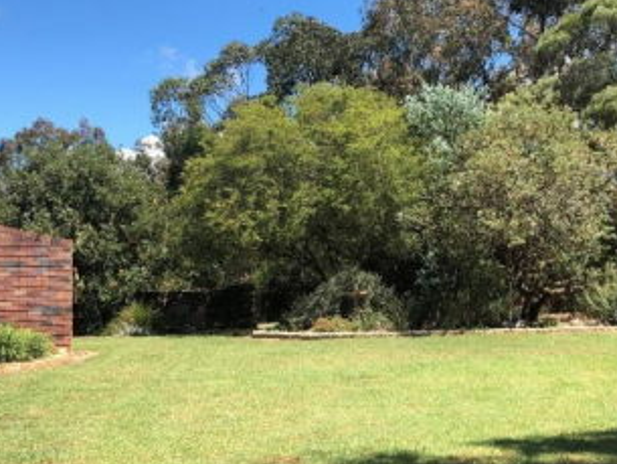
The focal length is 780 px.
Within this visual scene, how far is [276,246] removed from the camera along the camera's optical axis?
2017 cm

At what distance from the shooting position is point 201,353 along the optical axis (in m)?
14.7

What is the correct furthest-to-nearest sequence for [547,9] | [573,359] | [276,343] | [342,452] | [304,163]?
1. [547,9]
2. [304,163]
3. [276,343]
4. [573,359]
5. [342,452]

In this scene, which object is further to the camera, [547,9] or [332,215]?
[547,9]

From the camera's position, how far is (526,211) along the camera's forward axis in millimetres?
16469

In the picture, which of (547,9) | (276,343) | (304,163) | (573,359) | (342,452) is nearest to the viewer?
(342,452)

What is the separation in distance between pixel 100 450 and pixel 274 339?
409 inches

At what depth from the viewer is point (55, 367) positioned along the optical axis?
42.8 feet

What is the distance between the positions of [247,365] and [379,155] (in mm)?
7906

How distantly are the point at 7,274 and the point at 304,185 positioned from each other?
6.98m

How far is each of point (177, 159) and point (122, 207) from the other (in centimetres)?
1561

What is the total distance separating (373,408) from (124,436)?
2.59 metres

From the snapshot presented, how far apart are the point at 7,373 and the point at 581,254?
11.6 m

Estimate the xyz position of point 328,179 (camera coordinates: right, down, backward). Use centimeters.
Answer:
(52, -130, -1922)

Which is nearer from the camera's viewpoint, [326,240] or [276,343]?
[276,343]

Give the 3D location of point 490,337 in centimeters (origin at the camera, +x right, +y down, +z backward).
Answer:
(368, 213, -1538)

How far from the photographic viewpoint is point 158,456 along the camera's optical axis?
259 inches

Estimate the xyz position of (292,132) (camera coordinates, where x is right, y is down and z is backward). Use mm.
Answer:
(-379, -2496, -19679)

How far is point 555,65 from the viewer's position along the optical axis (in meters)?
29.6

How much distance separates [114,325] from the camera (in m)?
21.7

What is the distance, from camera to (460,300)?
1840 cm

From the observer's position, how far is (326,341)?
16199 mm
